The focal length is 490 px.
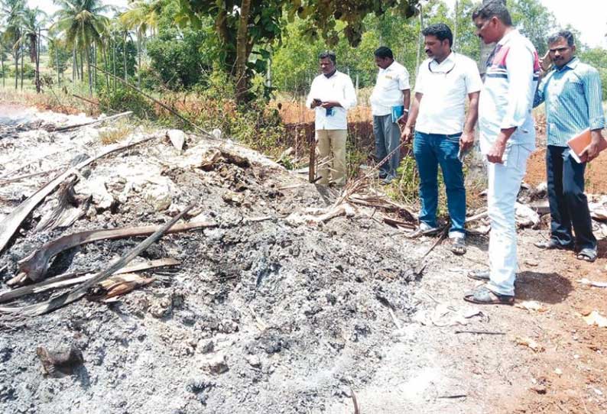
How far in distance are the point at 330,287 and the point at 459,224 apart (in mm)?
1659

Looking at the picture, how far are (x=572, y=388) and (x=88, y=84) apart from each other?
37.2 metres

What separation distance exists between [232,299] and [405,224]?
2.26m

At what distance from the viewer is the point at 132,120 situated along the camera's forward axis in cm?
720

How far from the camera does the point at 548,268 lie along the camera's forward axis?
13.6 feet

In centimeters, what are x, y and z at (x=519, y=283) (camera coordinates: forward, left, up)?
(385, -168, -59)

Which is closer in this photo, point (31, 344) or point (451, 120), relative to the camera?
point (31, 344)

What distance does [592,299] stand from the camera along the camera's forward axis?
3.62 meters

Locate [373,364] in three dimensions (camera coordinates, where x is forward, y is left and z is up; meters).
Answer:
(2.81, -0.40, -0.90)

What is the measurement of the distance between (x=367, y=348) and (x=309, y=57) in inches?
860

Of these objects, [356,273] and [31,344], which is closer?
[31,344]

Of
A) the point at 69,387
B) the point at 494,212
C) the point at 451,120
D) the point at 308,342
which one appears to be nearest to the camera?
the point at 69,387

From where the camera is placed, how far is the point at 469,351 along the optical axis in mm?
2934

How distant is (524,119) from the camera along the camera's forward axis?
10.3 ft

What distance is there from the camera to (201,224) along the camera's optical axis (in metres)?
3.51

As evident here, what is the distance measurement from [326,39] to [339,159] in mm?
3686

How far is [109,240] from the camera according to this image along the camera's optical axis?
3166 millimetres

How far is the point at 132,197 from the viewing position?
3.68m

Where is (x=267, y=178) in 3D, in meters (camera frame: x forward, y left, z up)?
(5.00, 0.37, 0.29)

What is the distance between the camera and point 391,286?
3596 mm

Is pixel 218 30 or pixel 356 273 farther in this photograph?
pixel 218 30

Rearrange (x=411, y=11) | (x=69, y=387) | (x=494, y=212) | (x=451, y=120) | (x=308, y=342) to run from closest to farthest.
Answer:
1. (x=69, y=387)
2. (x=308, y=342)
3. (x=494, y=212)
4. (x=451, y=120)
5. (x=411, y=11)

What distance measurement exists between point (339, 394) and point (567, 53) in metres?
3.40
